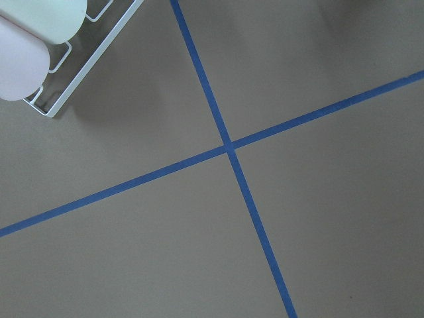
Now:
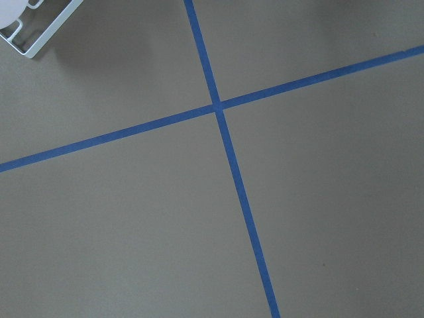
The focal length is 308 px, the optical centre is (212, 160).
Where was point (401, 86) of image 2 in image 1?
[408, 111]
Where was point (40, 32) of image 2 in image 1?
[59, 92]
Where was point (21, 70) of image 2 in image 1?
[43, 129]
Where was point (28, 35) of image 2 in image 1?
[48, 97]
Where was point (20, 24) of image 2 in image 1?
[41, 88]
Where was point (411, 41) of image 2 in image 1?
[412, 67]
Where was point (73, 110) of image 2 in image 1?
[93, 162]
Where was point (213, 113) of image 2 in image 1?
[225, 154]
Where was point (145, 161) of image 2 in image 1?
[163, 205]
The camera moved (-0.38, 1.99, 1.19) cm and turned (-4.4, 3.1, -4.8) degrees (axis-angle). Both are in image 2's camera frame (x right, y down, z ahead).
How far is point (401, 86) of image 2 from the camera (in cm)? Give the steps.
In image 1: (408, 111)
Lens distortion: small
Without the rotation = (408, 111) rotated by (4.4, -3.1, 4.8) degrees = (392, 104)
Parallax in y = 104 - 86 = 18 px
Pixels from centre = 104 - 160 = -56 px
Depth = (focal length * move down - pixels from centre * move ahead) / parallax = (308 * 1.99 - (-56) * 1.19) / 18 = (612.92 - (-66.64)) / 18 = 679.56 / 18 = 37.8 cm
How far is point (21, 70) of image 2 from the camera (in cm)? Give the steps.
In image 1: (43, 129)
Lens distortion: small
Without the rotation = (43, 129) rotated by (4.4, -3.1, 4.8) degrees = (23, 88)
Parallax in y = 88 - 70 = 18 px
Pixels from centre = 88 - 160 = -72 px
Depth = (focal length * move down - pixels from centre * move ahead) / parallax = (308 * 1.99 - (-72) * 1.19) / 18 = (612.92 - (-85.68)) / 18 = 698.6 / 18 = 38.8 cm
